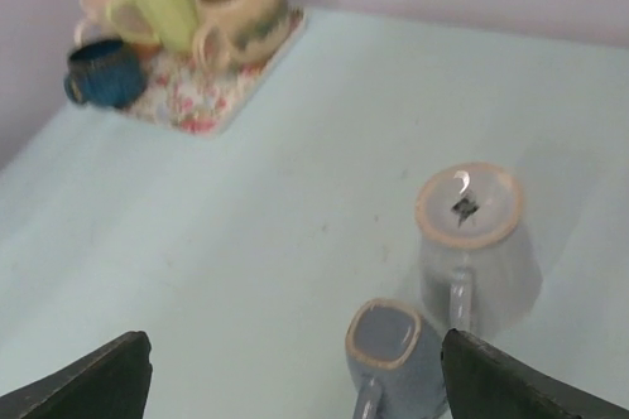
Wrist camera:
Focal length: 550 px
Q: Suppose the mug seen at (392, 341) gets towed away from the blue cup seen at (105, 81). Which side of the mug is at the back, left or right?
[a] right [b] left
A: [b]
Q: If you rotated this photo by 180 degrees, would the mug be the lower of the two, compared with the blue cup?
[a] yes [b] no
A: [b]
Q: Which way should I push the blue cup to get it farther from the mug: left or right, from the camera's view?
[a] right [b] left
A: [b]
Q: Under the rule 'ignore the blue cup unless it is the farther of it and the mug from the lens', is the blue cup ignored?
[a] yes [b] no
A: [b]
Q: If you crop this photo a little at a time from the bottom edge, which of the mug or the blue cup gets cut off first?
[a] the mug [b] the blue cup
A: [a]
